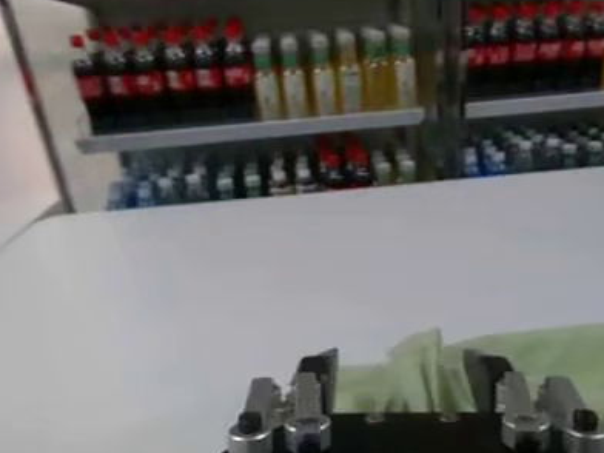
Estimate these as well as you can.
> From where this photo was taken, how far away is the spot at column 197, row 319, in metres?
0.375 metres.
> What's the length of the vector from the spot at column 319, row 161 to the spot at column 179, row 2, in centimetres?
60.6 centimetres.
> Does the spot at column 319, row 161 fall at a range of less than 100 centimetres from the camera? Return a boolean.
False
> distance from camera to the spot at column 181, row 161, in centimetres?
157.5 centimetres.
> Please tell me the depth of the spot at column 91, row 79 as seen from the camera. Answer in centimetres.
132.5 centimetres.
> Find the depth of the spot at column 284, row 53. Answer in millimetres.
1317 millimetres.
